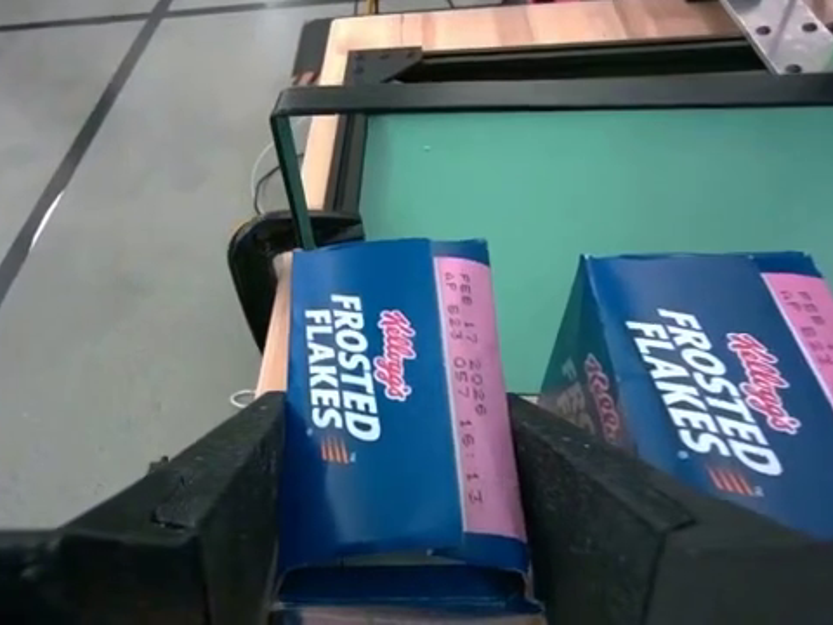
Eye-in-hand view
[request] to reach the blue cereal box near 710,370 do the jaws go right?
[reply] yes
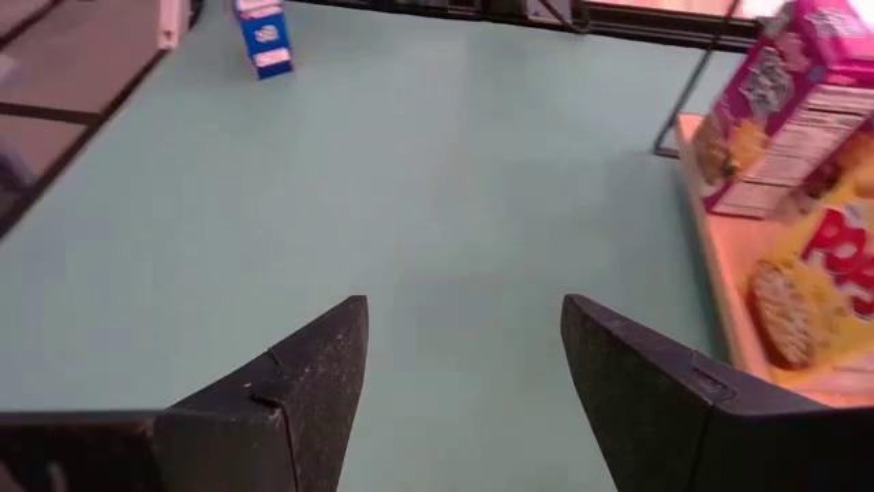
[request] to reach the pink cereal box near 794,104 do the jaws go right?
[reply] yes
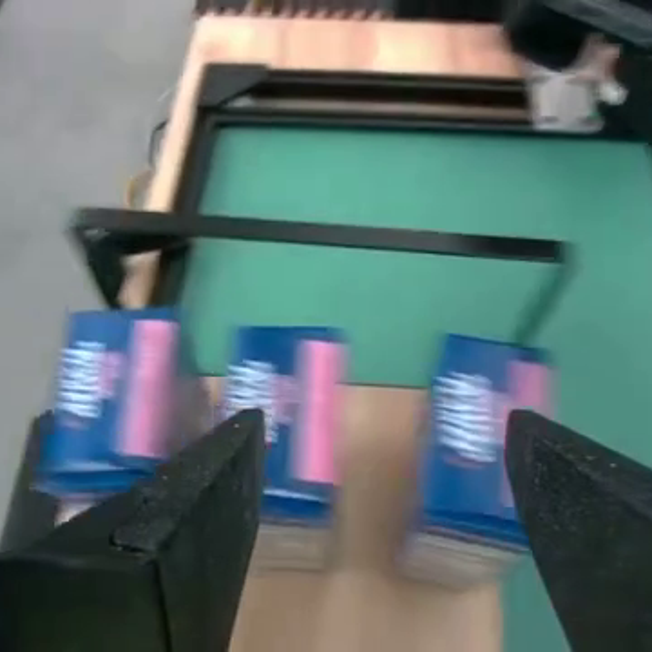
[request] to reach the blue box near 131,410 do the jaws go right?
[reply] no
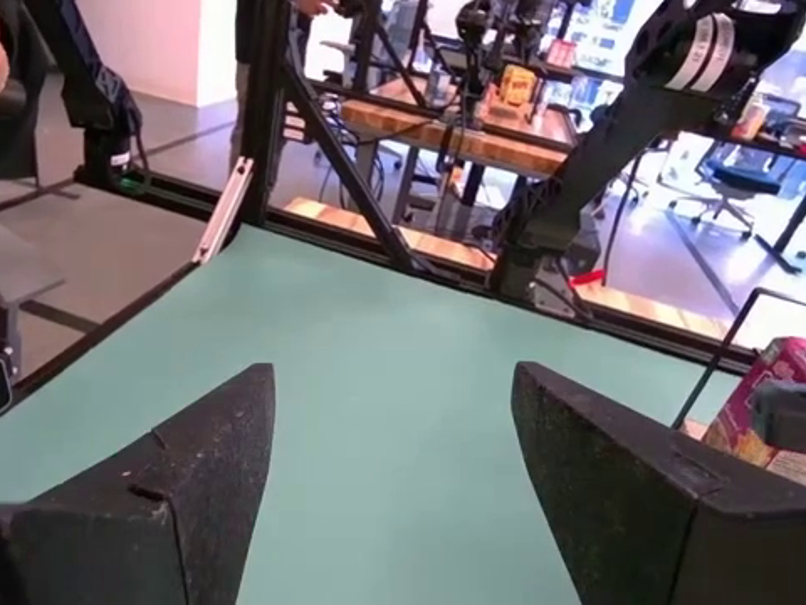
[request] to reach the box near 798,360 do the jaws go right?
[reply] yes
